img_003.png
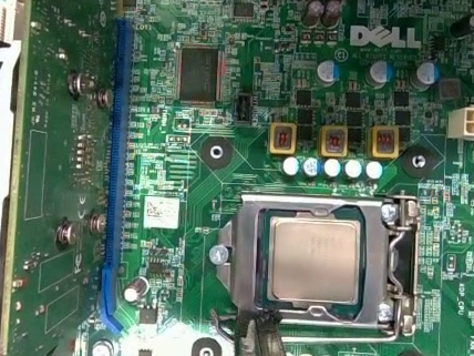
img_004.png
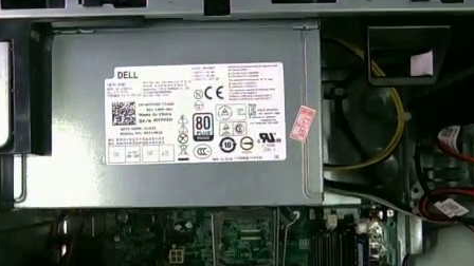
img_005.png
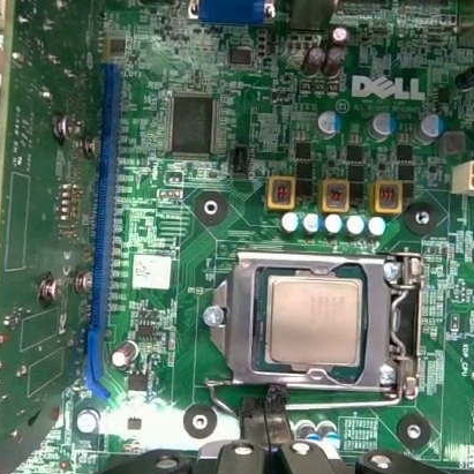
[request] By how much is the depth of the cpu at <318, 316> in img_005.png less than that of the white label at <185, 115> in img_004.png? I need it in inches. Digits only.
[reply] 1.0
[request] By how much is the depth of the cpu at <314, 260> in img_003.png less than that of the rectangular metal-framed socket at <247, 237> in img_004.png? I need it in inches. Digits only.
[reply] 6.5
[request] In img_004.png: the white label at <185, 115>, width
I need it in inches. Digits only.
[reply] 1.7
